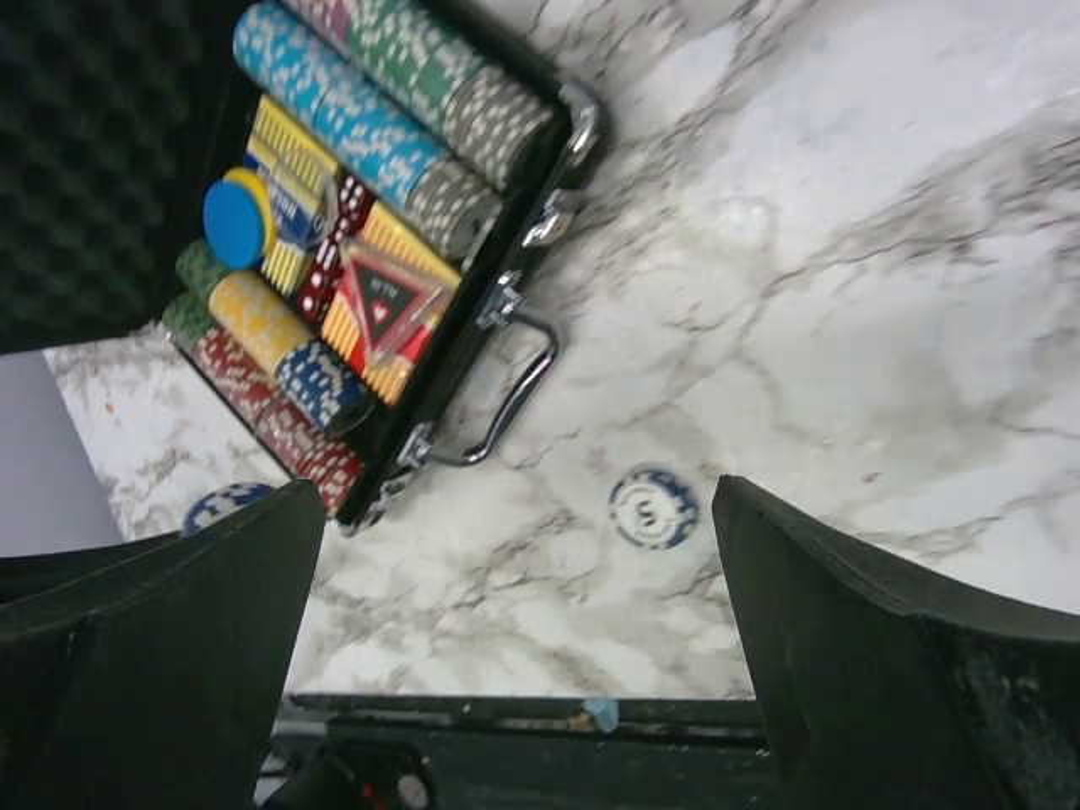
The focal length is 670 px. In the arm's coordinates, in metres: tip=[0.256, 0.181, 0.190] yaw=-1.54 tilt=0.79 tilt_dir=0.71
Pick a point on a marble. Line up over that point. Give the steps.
Marble: pixel (812, 286)
Where the gripper would land: (745, 357)
Gap right in the image ≈ 0.026 m
Gap up in the image ≈ 0.033 m
Image right, in the arm's axes = (cos(yaw), sin(yaw)) = (cos(-1.54), sin(-1.54)) = (0.031, -1.000)
Image up, in the arm's axes = (-sin(yaw), cos(yaw)) = (1.000, 0.031)
Move = gap right · image right + gap up · image up = 0.026 · (0.031, -1.000) + 0.033 · (1.000, 0.031) = (0.034, -0.025) m
Target = tip + move = (0.256, 0.181) + (0.034, -0.025) = (0.290, 0.156) m
Length of the move = √(0.034² + (-0.025)²) = 0.042 m
Already lined up (within 0.02 m)? 0.042 ≥ 0.02, so no
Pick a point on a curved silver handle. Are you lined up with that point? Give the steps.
Curved silver handle: pixel (523, 313)
Where the gripper would land: (745, 357)
Gap right in the image ≈ -0.099 m
Gap up in the image ≈ 0.016 m
Image right, in the arm's axes = (cos(yaw), sin(yaw)) = (cos(-1.54), sin(-1.54)) = (0.031, -1.000)
Image up, in the arm's axes = (-sin(yaw), cos(yaw)) = (1.000, 0.031)
Move = gap right · image right + gap up · image up = -0.099 · (0.031, -1.000) + 0.016 · (1.000, 0.031) = (0.013, 0.099) m
Target = tip + move = (0.256, 0.181) + (0.013, 0.099) = (0.269, 0.280) m
Length of the move = √(0.013² + 0.099²) = 0.100 m
Lined up (within 0.02 m)? 0.100 ≥ 0.02, so no
